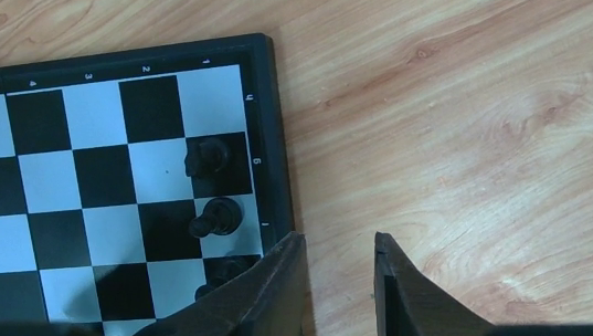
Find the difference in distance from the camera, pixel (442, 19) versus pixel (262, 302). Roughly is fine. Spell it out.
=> one hundred forty-one millimetres
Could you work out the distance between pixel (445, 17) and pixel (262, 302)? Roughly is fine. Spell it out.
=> one hundred ninety-one millimetres
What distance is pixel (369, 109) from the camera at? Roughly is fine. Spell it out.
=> two hundred forty-four millimetres
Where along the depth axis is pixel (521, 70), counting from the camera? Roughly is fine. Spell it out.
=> two hundred twenty-five millimetres
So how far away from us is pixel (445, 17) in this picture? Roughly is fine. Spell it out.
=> two hundred thirty-one millimetres
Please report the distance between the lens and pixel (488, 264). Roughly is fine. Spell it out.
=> two hundred thirty-eight millimetres
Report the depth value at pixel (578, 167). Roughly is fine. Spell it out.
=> two hundred twenty-three millimetres
